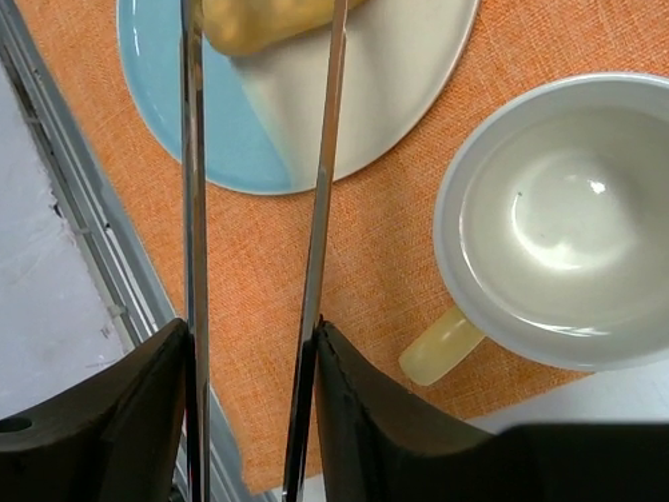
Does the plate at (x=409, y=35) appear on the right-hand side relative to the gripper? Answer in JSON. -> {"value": true}
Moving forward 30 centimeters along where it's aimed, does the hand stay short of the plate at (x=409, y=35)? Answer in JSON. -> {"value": false}
